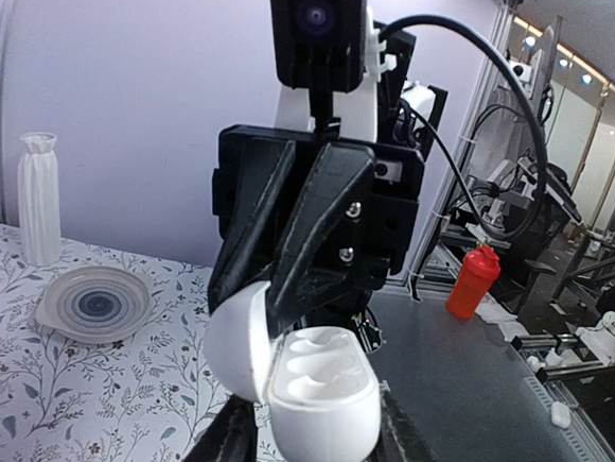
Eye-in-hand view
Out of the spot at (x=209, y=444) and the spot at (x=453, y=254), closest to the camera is the spot at (x=209, y=444).
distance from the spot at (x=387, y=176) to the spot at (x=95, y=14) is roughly 686 millimeters
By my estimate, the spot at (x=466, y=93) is 685 millimeters from the camera.
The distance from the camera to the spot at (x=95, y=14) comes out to 522 millimeters.
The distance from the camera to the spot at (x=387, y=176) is 167 millimeters.
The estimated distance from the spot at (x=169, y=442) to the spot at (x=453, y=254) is 1033 millimeters.
